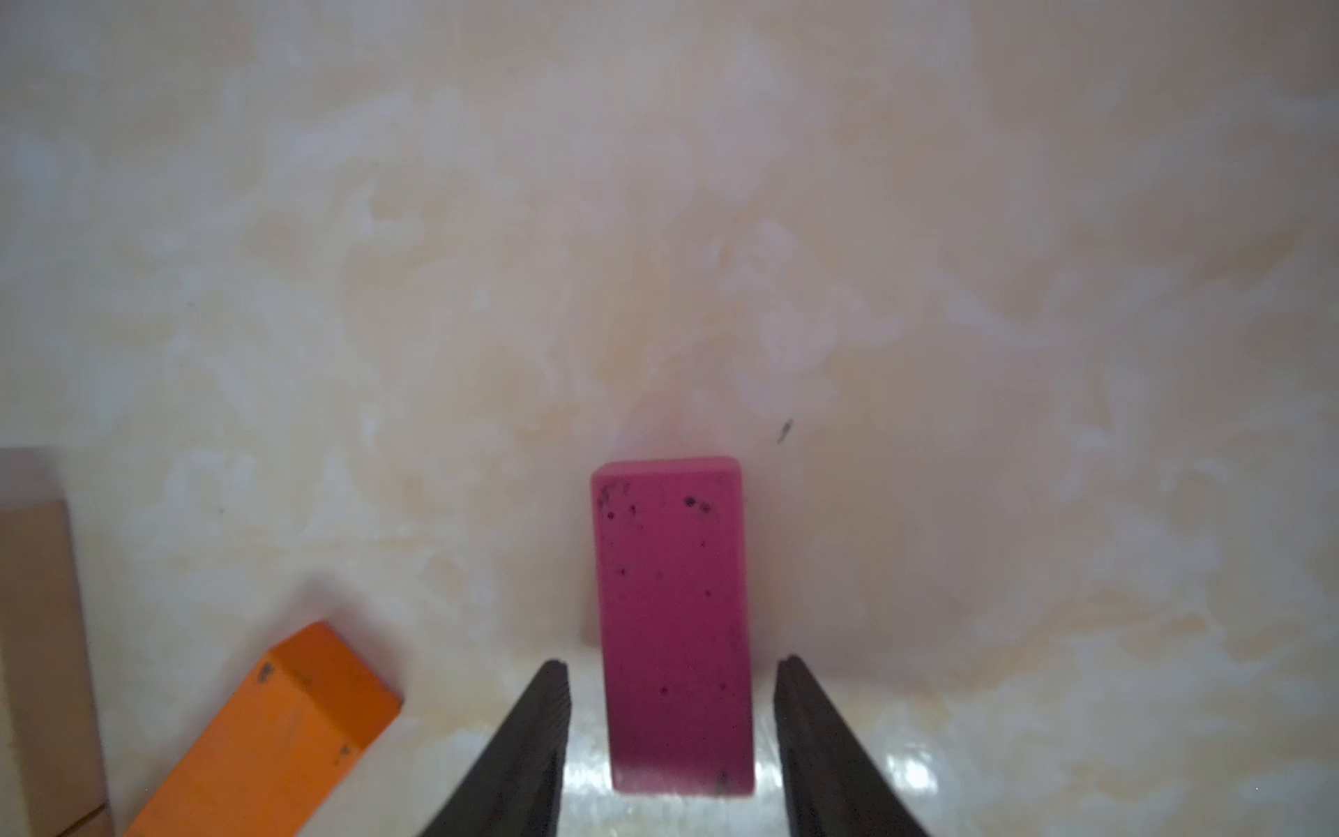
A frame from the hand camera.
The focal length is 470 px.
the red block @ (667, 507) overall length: 2.4 inches
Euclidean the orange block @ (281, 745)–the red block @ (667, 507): 3.8 inches
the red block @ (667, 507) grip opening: 1.1 inches
